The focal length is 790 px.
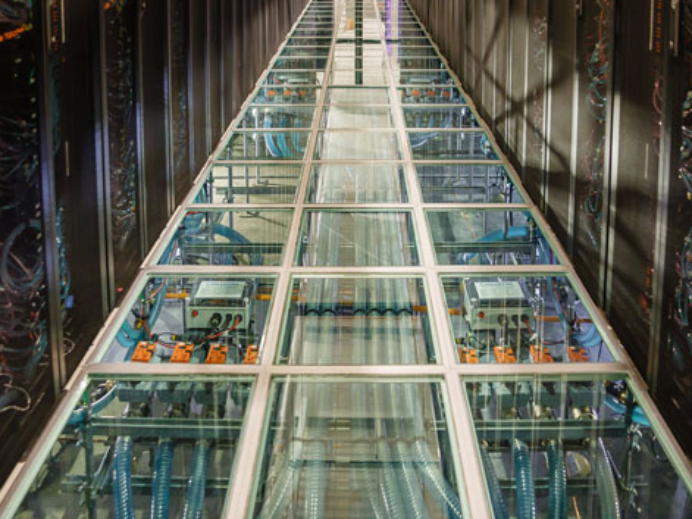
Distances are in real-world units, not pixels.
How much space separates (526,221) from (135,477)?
3.41m

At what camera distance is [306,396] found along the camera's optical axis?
3.60 metres

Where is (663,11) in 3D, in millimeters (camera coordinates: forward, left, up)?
(3404, -1366, 1069)

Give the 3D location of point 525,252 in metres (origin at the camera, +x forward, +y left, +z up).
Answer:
(5.22, -1.19, 0.05)

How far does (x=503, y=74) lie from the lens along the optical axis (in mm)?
7192

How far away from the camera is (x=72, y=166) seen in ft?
12.4

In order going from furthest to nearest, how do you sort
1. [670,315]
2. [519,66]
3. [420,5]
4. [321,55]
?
1. [420,5]
2. [321,55]
3. [519,66]
4. [670,315]

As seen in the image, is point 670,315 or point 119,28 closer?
point 670,315

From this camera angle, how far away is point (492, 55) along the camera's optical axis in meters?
7.71

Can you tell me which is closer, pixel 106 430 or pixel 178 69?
pixel 106 430

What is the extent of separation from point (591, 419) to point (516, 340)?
825 mm

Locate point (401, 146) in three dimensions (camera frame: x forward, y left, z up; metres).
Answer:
(7.27, -0.51, 1.04)

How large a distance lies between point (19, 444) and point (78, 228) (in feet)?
3.81

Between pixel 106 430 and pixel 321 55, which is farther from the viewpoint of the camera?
pixel 321 55

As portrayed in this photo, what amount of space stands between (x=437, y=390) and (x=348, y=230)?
77.3 inches

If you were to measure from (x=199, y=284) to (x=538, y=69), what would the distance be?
3.00 metres

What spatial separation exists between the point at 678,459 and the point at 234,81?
21.9ft

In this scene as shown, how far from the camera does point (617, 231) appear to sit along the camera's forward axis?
403cm

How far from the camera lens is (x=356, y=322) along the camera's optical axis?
4.37 metres

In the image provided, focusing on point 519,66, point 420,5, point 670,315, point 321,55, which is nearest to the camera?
point 670,315

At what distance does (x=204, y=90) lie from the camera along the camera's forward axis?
23.5 feet

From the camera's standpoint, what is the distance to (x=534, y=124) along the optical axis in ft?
19.6

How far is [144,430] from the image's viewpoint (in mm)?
3439
